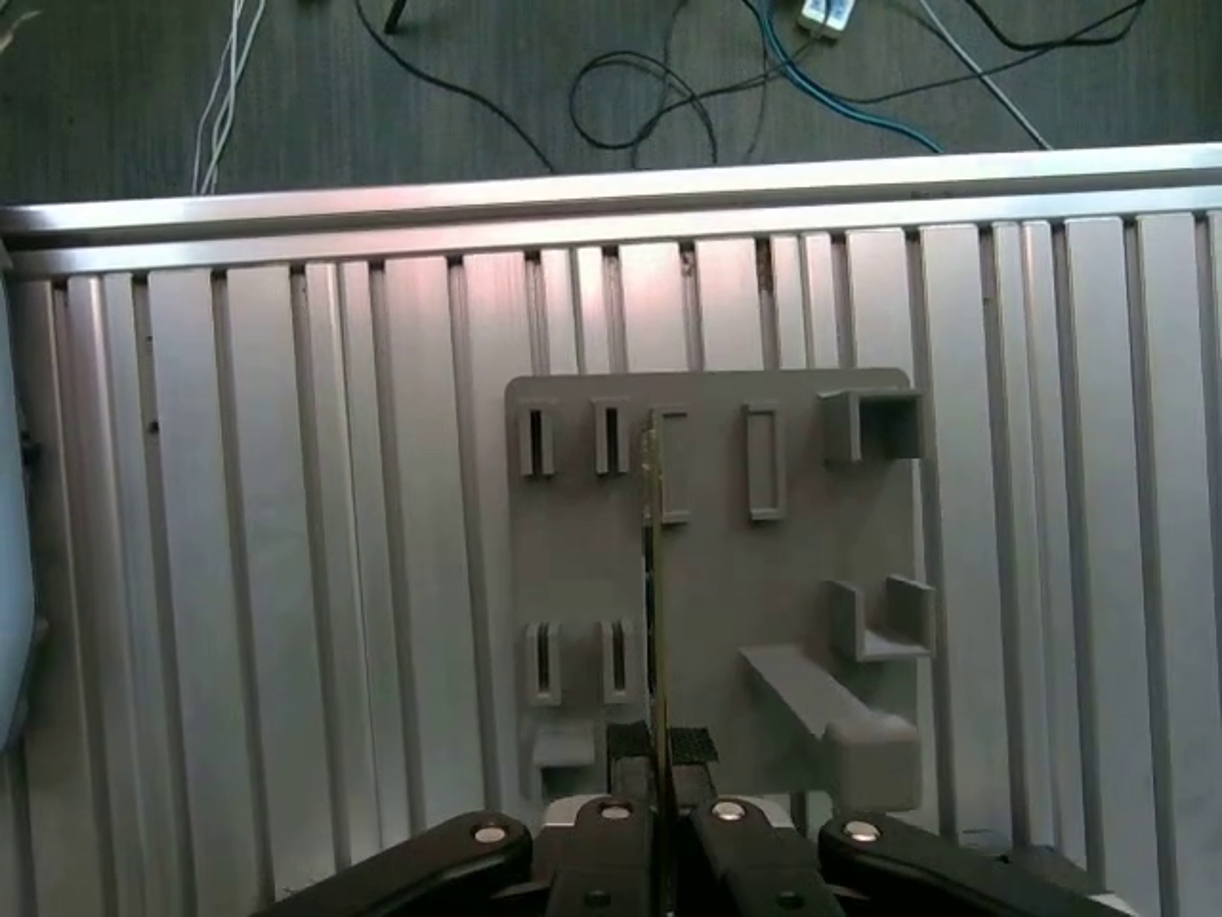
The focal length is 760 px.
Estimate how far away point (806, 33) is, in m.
1.221
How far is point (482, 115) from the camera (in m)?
1.206
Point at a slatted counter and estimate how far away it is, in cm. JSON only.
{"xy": [289, 575], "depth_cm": 38.1}
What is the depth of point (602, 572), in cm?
38.1
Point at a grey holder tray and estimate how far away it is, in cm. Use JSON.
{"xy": [764, 575], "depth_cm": 38.4}
